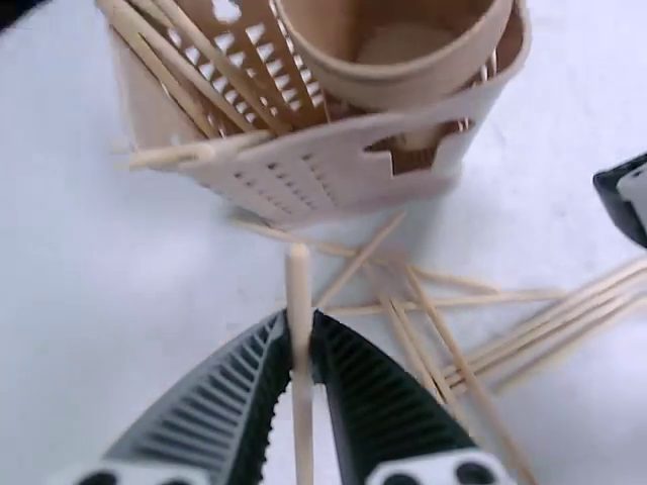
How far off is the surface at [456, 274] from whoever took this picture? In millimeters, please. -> 300
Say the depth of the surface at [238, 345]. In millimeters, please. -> 114
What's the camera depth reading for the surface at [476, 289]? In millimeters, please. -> 296
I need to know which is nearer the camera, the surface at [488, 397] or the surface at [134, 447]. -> surface at [134, 447]
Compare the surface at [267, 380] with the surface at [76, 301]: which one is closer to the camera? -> surface at [267, 380]
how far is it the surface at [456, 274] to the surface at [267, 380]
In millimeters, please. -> 218
